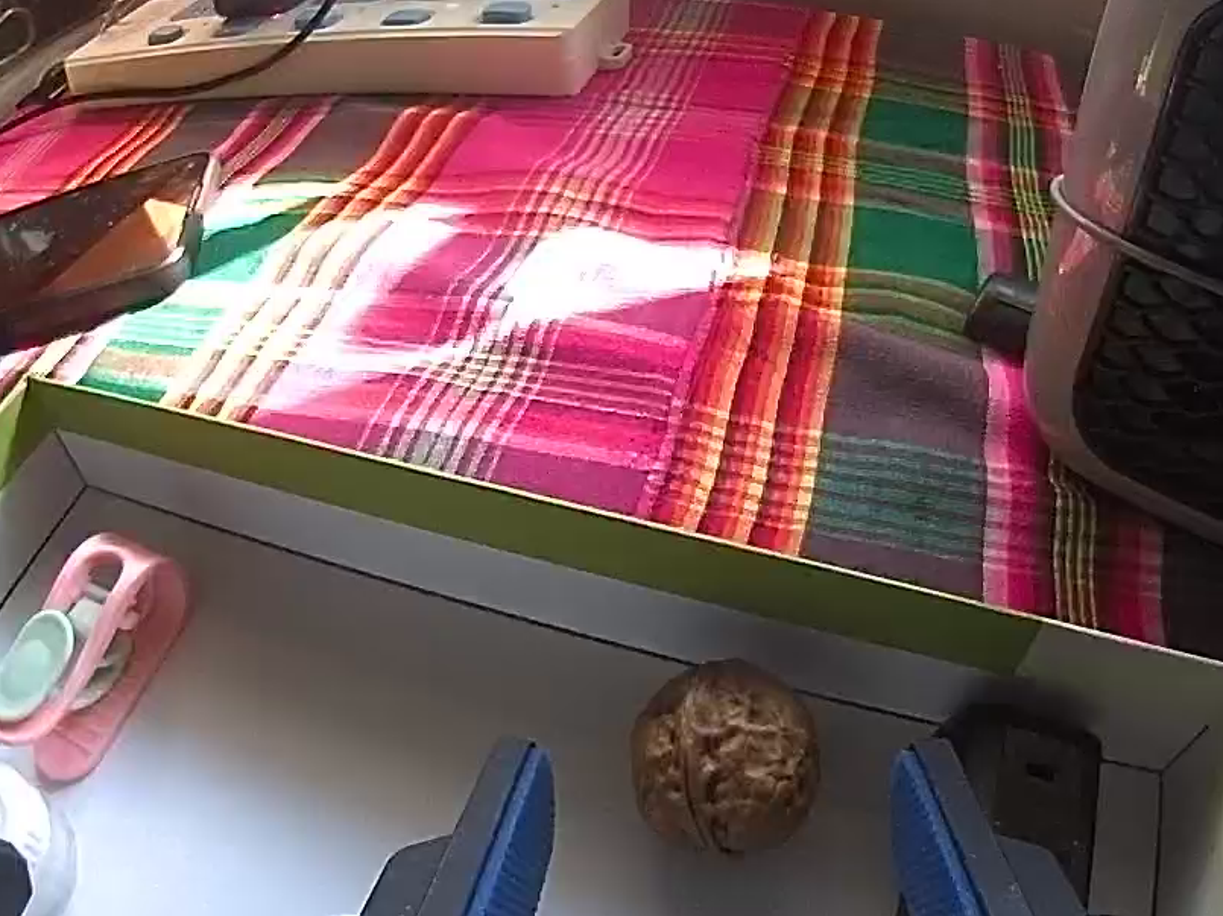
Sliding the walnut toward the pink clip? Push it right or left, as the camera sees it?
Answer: left
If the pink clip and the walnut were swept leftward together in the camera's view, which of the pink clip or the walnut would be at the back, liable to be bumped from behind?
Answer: the walnut
